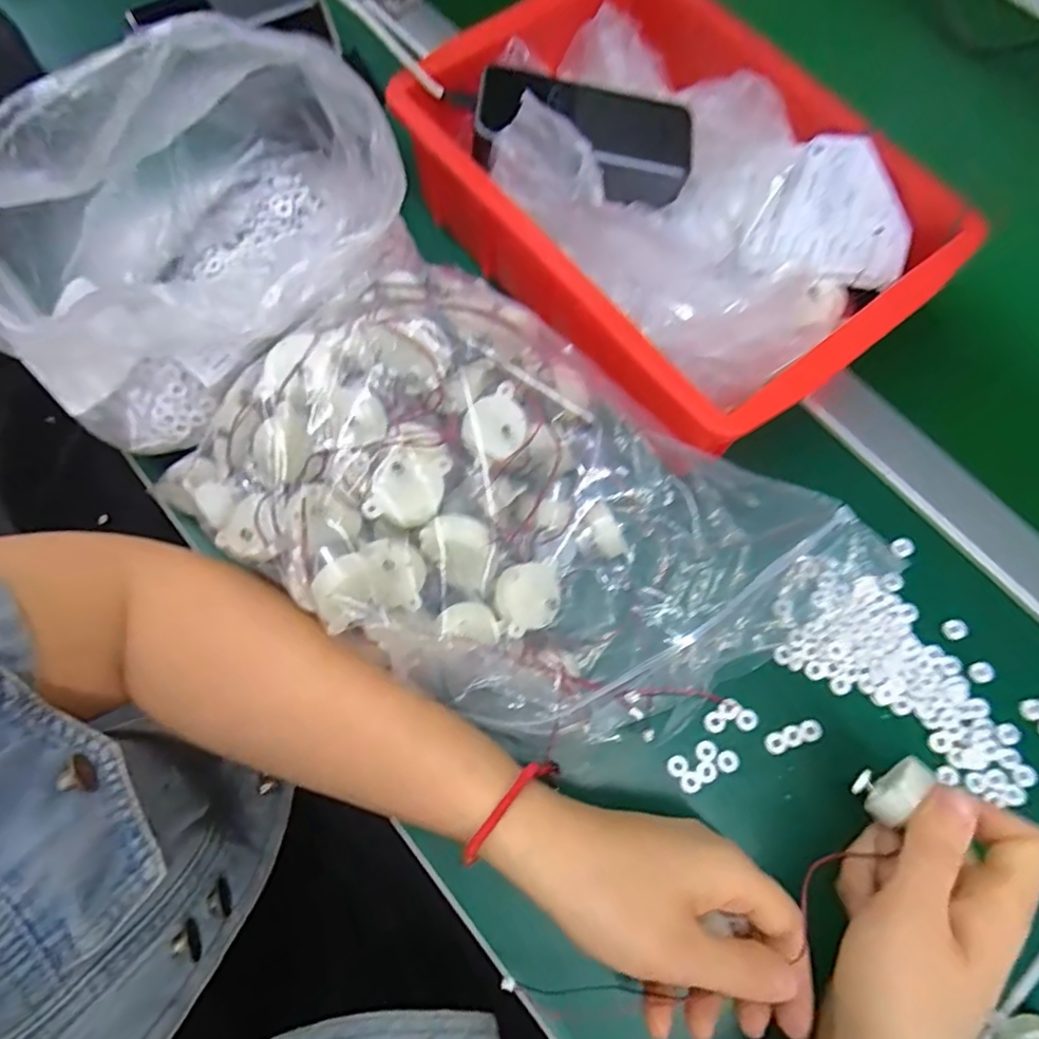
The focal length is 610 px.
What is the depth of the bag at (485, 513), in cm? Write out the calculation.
Endpoints: (250, 362), (749, 668)
Real size: about 29.6 cm
Size in pixels = sqrt((749 - 250)^2 + (668 - 362)^2) = 585 px
Distance from the camera = focal length * real size / size in pixels = 610 * 29.6 / 585 = 30.9 cm
